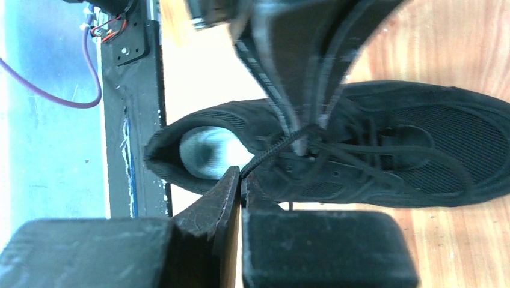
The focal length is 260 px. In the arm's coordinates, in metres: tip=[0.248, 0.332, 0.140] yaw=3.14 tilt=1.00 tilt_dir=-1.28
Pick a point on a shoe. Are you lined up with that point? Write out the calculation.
Shoe: at (409, 151)
Going straight down, the gripper lands at: (300, 166)
Offset right in the image ≈ 0.090 m
Offset up in the image ≈ 0.012 m
Image right, in the arm's axes = (cos(yaw), sin(yaw)) = (cos(3.14), sin(3.14)) = (-1.000, 0.002)
Image up, in the arm's axes = (-sin(yaw), cos(yaw)) = (-0.002, -1.000)
Move = offset right * image right + offset up * image up = 0.090 * (-1.000, 0.002) + 0.012 * (-0.002, -1.000) = (-0.090, -0.012) m
Goal = tip + move = (0.248, 0.332) + (-0.090, -0.012) = (0.158, 0.320) m
Distance to move = sqrt((-0.090)^2 + (-0.012)^2) = 0.091 m
Lined up (within 0.02 m)? 0.091 >= 0.02, so no
